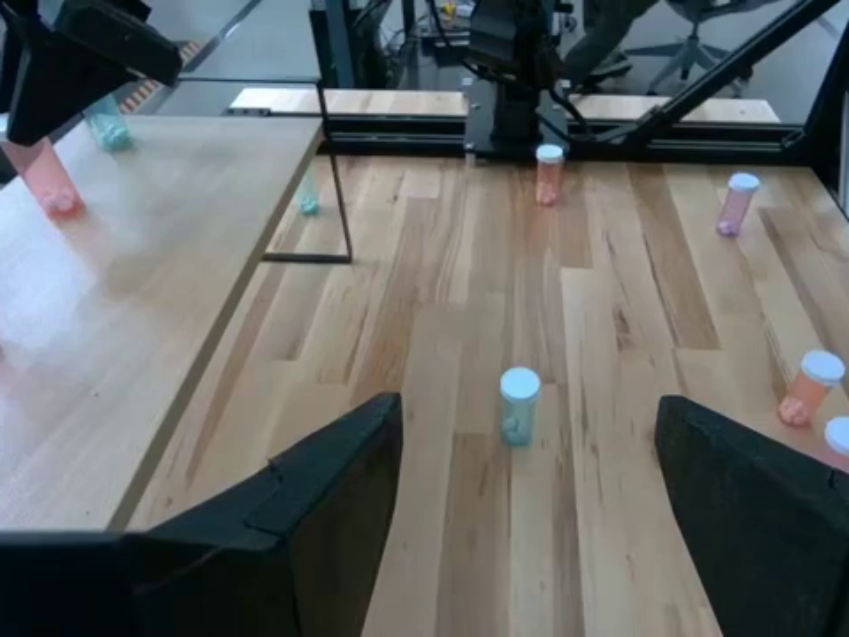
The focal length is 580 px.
Q: Sliding the white cap at (848,434) straight sideways out of the frame, which way is the longer trip, right or left?
A: Left
Q: A hand reaching in from which edge of the photo is less likely to knock the pink bottle at (34,160), left or right?
A: Right
Q: If columns are counted from the image's right edge, is the pink bottle at (34,160)'s column number minus the white cap at (848,434)'s positive or negative?
A: Positive
